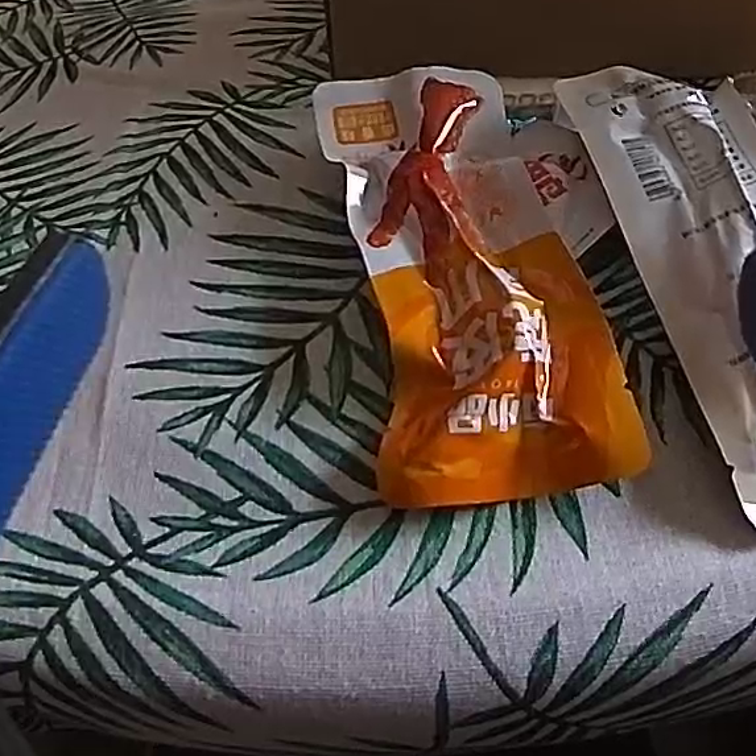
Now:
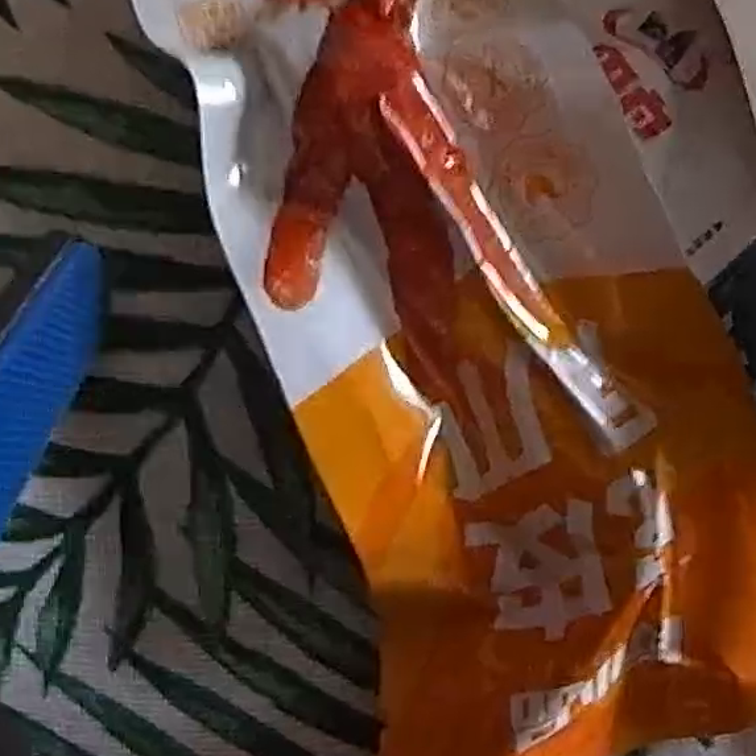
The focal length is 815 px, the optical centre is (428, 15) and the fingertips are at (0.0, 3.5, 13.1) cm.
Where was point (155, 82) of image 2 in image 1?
[322, 205]
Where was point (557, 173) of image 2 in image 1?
[502, 206]
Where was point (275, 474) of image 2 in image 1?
[371, 345]
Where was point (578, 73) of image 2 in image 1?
[516, 171]
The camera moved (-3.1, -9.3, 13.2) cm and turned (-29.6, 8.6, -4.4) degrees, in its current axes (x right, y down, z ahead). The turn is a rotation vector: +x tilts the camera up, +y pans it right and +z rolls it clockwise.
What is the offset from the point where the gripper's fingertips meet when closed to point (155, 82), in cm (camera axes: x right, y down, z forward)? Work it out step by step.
Match in image 1: (322, 205)
Lens distortion: small
Without the rotation = (322, 205) rotated by (29.6, -8.6, 4.4) degrees = (190, -242)
Disparity in y = -242 − 82 = -324 px
Pixels from centre = -242 − 15 = -257 px
Depth = (focal length × move down − pixels from centre × move ahead) ÷ disparity = (815 × (-9.3) − (-257) × 13.2) ÷ (-324) = (-7579.5 − (-3392.4)) ÷ (-324) = -4187.1 ÷ (-324) = 12.9 cm
Right of the camera ≈ -4.5 cm
Down from the camera ≈ 1.1 cm
From the fingertips = (right, down, depth) − fingertips = (-4.5, 1.1, 12.9) − (0.0, 3.5, 13.1) = (-4.5, -2.4, -0.2) cm
Between the fingers? no
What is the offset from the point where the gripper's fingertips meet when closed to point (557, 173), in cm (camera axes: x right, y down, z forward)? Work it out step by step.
Match in image 1: (502, 206)
Lens distortion: small
Without the rotation = (502, 206) rotated by (29.6, -8.6, 4.4) degrees = (379, -225)
Disparity in y = -225 − 173 = -398 px
Pixels from centre = -225 − 15 = -240 px
Depth = (focal length × move down − pixels from centre × move ahead) ÷ disparity = (815 × (-9.3) − (-240) × 13.2) ÷ (-398) = (-7579.5 − (-3168)) ÷ (-398) = -4411.5 ÷ (-398) = 11.1 cm
Right of the camera = (x − centre x) × depth ÷ focal length = (557 − 428) × 11.1 ÷ 815 = 1.8 cm
Down from the camera = (y − centre y) × depth ÷ focal length = (173 − 15) × 11.1 ÷ 815 = 2.2 cm
From the fingertips = (right, down, depth) − fingertips = (1.8, 2.2, 11.1) − (0.0, 3.5, 13.1) = (1.8, -1.3, -2.0) cm
Between the fingers? maybe
